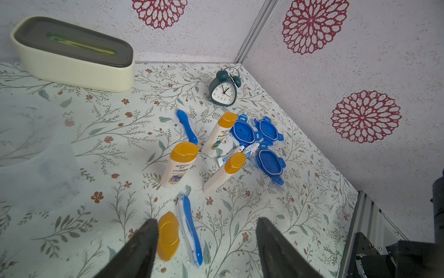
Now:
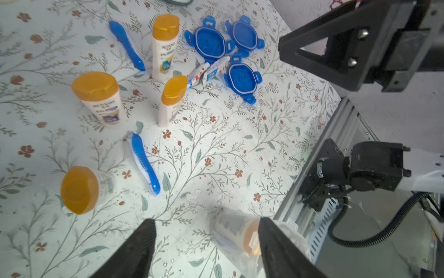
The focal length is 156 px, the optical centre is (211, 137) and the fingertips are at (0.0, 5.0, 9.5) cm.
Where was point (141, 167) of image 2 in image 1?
[187, 231]
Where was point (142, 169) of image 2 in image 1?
[188, 233]
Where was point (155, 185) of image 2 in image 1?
[198, 253]
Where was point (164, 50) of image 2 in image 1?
[221, 133]
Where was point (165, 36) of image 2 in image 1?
[227, 125]
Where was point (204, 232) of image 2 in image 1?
out of view
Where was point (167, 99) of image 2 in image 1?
[231, 168]
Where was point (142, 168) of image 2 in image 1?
[188, 232]
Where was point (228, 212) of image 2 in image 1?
out of view
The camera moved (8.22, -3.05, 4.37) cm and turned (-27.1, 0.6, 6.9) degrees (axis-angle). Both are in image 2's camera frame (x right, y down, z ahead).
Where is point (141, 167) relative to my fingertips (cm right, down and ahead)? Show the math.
Same point in image 1: (187, 231)
Lens distortion: small
Without the rotation = (187, 231) rotated by (27.1, -0.6, -6.9) degrees = (195, 150)
Disparity in x = 195 − 141 = 54 px
Pixels from centre = 195 − 211 = -16 px
Depth = (focal length × move right − pixels from centre × move ahead) ÷ disparity = (156 × 8.22 − (-16) × 4.37) ÷ 54 = (1282.32 − (-69.92)) ÷ 54 = 1352.24 ÷ 54 = 25.0 cm
Right of the camera ≈ -11.2 cm
Down from the camera ≈ 4.5 cm
From the fingertips = (right, down, depth) − fingertips = (-11.2, 4.5, 25.0) − (0.0, 5.0, 9.5) = (-11.2, -0.5, 15.5) cm
Would closing now pinch that exact spot? no
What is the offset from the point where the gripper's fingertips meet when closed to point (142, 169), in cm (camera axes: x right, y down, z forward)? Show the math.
Same point in image 1: (188, 233)
Lens distortion: small
Without the rotation = (188, 233) rotated by (27.1, -0.6, -6.9) degrees = (196, 151)
Disparity in x = 196 − 142 = 54 px
Pixels from centre = 196 − 211 = -15 px
Depth = (focal length × move right − pixels from centre × move ahead) ÷ disparity = (156 × 8.22 − (-15) × 4.37) ÷ 54 = (1282.32 − (-65.55)) ÷ 54 = 1347.87 ÷ 54 = 25.0 cm
Right of the camera ≈ -11.0 cm
Down from the camera ≈ 4.7 cm
From the fingertips = (right, down, depth) − fingertips = (-11.0, 4.7, 25.0) − (0.0, 5.0, 9.5) = (-11.0, -0.3, 15.5) cm
Would closing now pinch that exact spot? no
